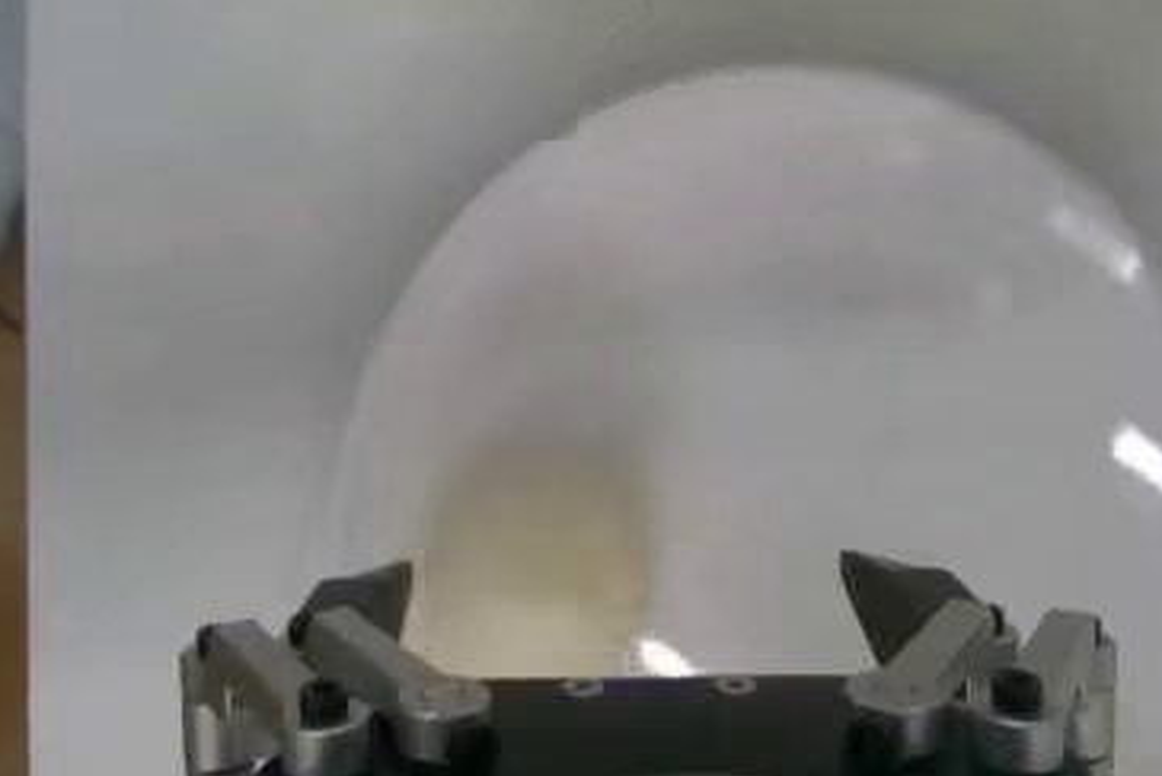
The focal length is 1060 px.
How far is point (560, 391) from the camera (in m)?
0.37
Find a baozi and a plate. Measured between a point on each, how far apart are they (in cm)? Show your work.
Baozi: at (534, 547), depth ≈ 36.7 cm
Plate: at (898, 336), depth ≈ 38.0 cm
Gap across the image ≈ 15.0 cm
Depth gap = 38.0 − 36.7 = 1.3 cm
Distance = √(gap across the image² + depth gap²) = √(15.0² + 1.3²) = 15.1 cm
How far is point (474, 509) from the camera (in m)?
0.36
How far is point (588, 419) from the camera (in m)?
0.37
